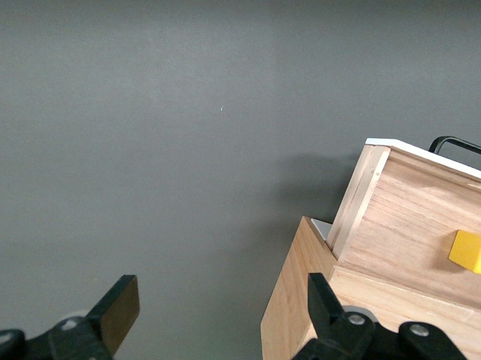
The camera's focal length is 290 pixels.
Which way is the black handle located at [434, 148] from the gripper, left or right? Right
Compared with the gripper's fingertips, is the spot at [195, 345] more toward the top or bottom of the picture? Bottom
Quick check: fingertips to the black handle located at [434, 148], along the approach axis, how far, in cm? 23.7 centimetres
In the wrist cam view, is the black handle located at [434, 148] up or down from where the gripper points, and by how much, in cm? 9.0 centimetres up
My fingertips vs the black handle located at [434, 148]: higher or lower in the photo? Lower
